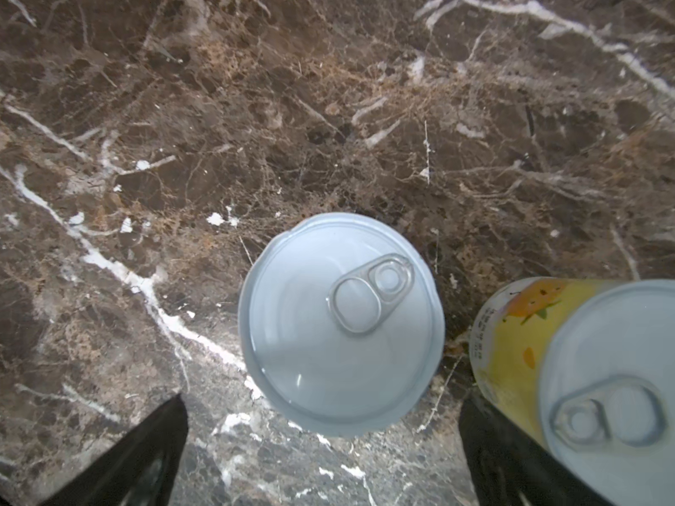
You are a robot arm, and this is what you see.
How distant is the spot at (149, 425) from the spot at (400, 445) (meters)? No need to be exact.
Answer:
about 0.13 meters
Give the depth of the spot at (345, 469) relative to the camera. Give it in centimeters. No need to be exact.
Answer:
about 16 centimeters
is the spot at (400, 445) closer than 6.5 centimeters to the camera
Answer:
no
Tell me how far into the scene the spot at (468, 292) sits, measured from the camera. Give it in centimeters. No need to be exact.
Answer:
about 16 centimeters
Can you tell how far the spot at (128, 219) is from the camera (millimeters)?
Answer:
about 181 millimeters
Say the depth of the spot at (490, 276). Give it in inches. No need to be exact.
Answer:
about 6 inches
